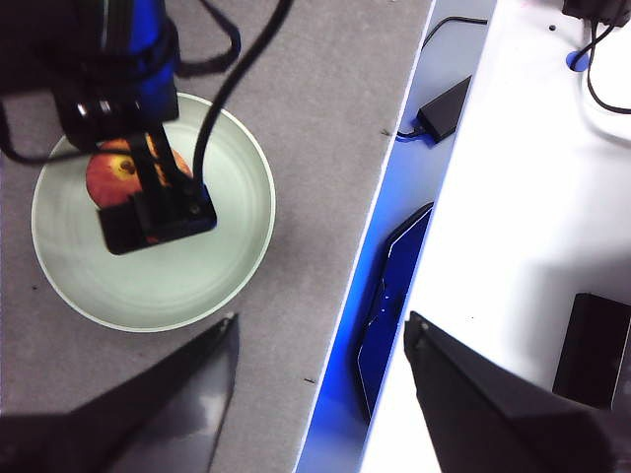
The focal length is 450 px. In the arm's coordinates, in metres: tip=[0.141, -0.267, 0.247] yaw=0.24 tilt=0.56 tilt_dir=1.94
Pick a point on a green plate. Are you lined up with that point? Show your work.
Green plate: at (227, 246)
Where the gripper would land: (347, 325)
Offset right in the image ≈ -0.099 m
Offset up in the image ≈ 0.065 m
Image right, in the arm's axes = (cos(yaw), sin(yaw)) = (cos(0.24), sin(0.24)) = (0.971, 0.238)
Image up, in the arm's axes = (-sin(yaw), cos(yaw)) = (-0.238, 0.971)
Move = offset right × image right + offset up × image up = -0.099 × (0.971, 0.238) + 0.065 × (-0.238, 0.971) = (-0.112, 0.040) m
Target = tip + move = (0.141, -0.267) + (-0.112, 0.040) = (0.029, -0.227) m
Distance to move = √((-0.112)² + 0.040²) = 0.119 m
Lined up (within 0.02 m)? 0.119 ≥ 0.02, so no
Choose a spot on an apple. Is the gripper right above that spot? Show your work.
Apple: at (108, 172)
Where the gripper would land: (347, 325)
Offset right in the image ≈ -0.162 m
Offset up in the image ≈ 0.107 m
Image right, in the arm's axes = (cos(yaw), sin(yaw)) = (cos(0.24), sin(0.24)) = (0.971, 0.238)
Image up, in the arm's axes = (-sin(yaw), cos(yaw)) = (-0.238, 0.971)
Move = offset right × image right + offset up × image up = -0.162 × (0.971, 0.238) + 0.107 × (-0.238, 0.971) = (-0.183, 0.065) m
Target = tip + move = (0.141, -0.267) + (-0.183, 0.065) = (-0.042, -0.202) m
Distance to move = √((-0.183)² + 0.065²) = 0.194 m
Lined up (within 0.02 m)? 0.194 ≥ 0.02, so no
